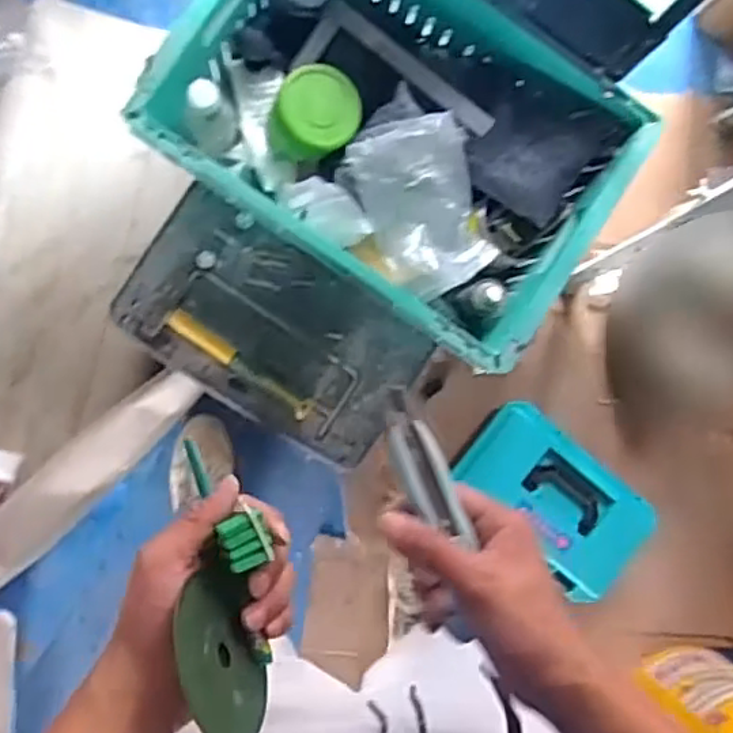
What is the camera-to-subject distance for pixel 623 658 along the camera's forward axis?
1532mm

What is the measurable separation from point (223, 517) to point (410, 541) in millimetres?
116

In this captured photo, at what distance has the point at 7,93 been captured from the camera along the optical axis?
3.995 ft

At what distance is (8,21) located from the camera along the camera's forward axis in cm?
120.3

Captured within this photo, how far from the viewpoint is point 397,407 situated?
479mm

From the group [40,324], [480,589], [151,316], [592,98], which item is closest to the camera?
[480,589]

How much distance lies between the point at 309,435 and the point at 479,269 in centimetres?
37.4

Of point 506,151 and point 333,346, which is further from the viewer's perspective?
point 333,346

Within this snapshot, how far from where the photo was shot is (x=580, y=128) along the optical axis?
41.31 inches

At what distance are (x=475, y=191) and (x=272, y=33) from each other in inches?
13.89

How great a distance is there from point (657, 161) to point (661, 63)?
170 millimetres

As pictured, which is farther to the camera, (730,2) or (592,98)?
(730,2)

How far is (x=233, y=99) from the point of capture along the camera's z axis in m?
1.118

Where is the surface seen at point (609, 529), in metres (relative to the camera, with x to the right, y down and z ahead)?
(0.377, 0.253, 1.216)

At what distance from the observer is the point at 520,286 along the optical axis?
1.082 metres

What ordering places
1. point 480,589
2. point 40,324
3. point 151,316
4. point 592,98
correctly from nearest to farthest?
point 480,589 → point 592,98 → point 151,316 → point 40,324

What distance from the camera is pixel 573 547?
1.219 metres

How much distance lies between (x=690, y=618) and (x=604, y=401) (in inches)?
16.95

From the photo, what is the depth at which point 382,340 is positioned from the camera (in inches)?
47.45

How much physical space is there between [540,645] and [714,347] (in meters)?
1.077

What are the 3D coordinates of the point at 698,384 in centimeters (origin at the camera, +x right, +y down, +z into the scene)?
(59.1, 3.1, 139.9)

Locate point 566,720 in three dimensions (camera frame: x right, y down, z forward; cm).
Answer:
(11.1, 19.6, 43.5)

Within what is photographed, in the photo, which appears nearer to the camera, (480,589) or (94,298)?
(480,589)
